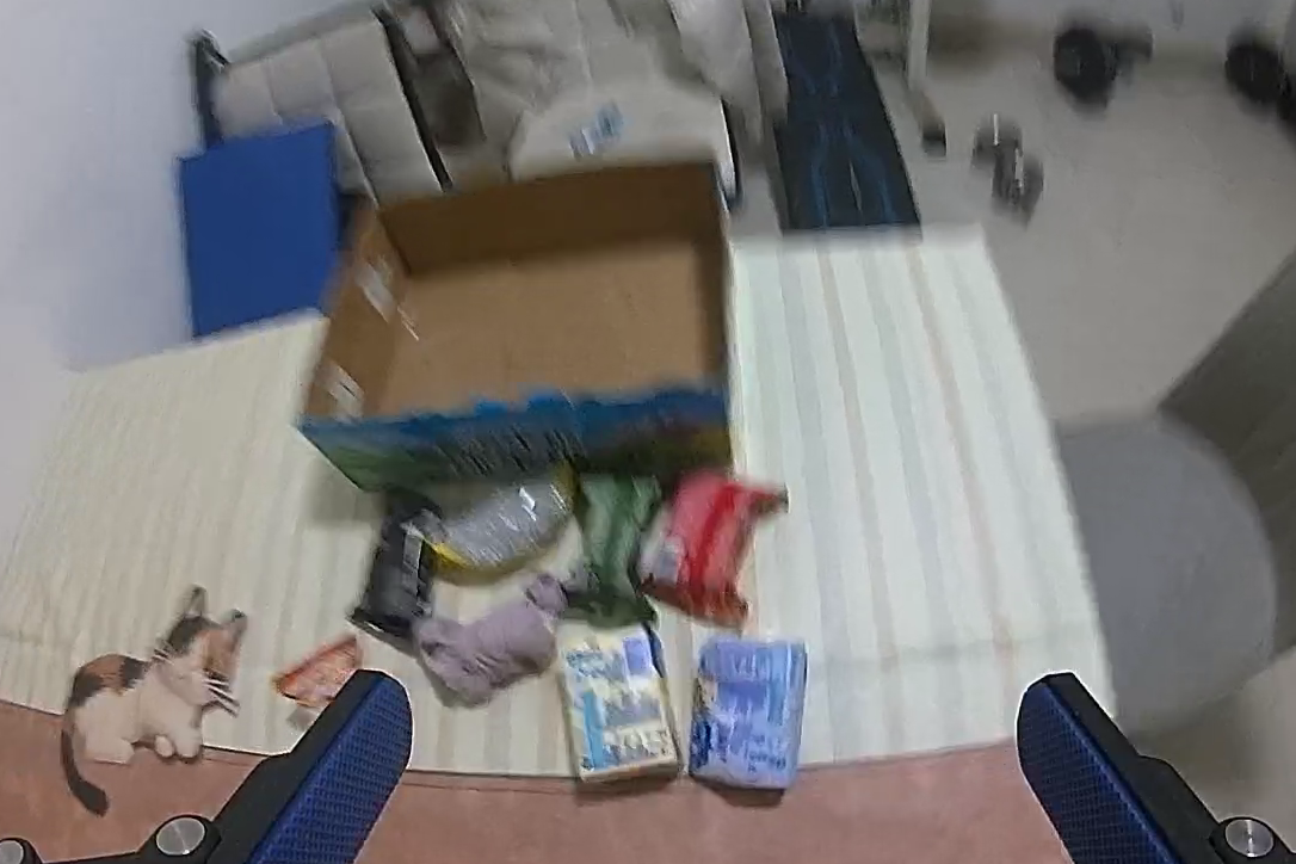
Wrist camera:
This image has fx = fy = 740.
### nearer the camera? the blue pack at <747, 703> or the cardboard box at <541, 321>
the blue pack

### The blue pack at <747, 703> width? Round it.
8 cm

